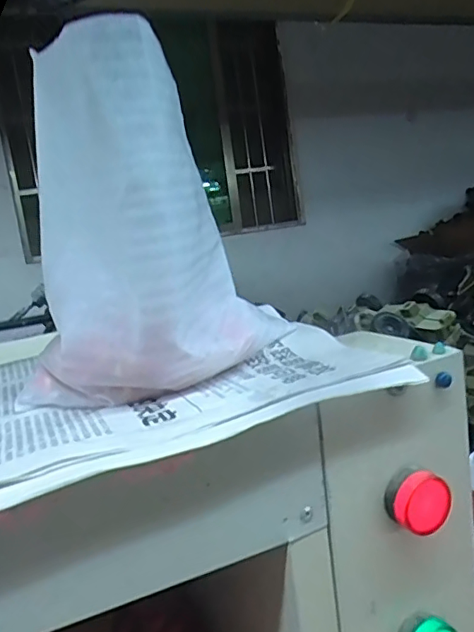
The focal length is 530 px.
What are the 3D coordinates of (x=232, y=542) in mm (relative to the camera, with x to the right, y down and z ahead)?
(-2, 95, 223)

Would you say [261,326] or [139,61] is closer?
[139,61]

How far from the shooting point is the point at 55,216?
24.6cm

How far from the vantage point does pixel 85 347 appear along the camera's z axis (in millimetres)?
233

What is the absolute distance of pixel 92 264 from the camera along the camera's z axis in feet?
0.781

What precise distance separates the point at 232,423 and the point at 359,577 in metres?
0.108

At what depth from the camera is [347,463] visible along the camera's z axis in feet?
0.791

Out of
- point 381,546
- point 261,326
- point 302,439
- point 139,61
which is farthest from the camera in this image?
point 261,326

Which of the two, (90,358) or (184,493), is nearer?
(184,493)

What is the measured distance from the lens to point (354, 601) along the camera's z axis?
24.9 cm

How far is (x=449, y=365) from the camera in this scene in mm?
259

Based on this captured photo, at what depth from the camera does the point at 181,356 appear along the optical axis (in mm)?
239

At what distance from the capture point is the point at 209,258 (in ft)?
0.928

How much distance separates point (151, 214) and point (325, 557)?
0.171 m

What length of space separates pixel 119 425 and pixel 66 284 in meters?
0.069

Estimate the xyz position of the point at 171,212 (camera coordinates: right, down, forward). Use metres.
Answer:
(-0.028, -0.044, 0.225)

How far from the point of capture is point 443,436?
26.2 centimetres

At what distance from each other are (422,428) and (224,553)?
11.0 cm

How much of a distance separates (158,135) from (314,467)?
6.15 inches

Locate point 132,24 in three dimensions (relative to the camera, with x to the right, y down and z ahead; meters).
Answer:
(-0.040, -0.112, 0.202)

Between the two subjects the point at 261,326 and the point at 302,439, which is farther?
the point at 261,326

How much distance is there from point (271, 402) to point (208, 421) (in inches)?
1.08

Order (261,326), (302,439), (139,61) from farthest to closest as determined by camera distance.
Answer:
(261,326) > (302,439) > (139,61)
